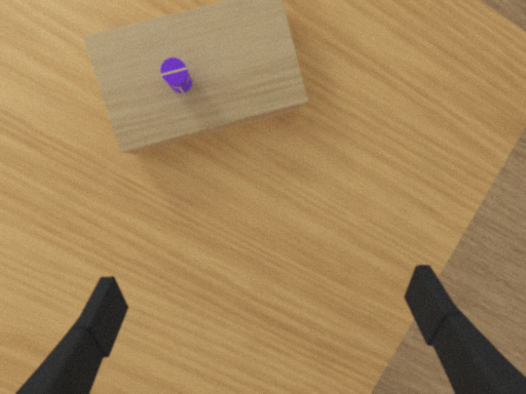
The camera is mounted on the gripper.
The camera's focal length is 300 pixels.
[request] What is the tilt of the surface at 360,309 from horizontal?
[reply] About 0°
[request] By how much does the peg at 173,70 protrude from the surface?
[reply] About 1 inch
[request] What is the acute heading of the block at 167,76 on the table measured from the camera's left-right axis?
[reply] About 16°
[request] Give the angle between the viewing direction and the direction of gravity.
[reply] About 7°
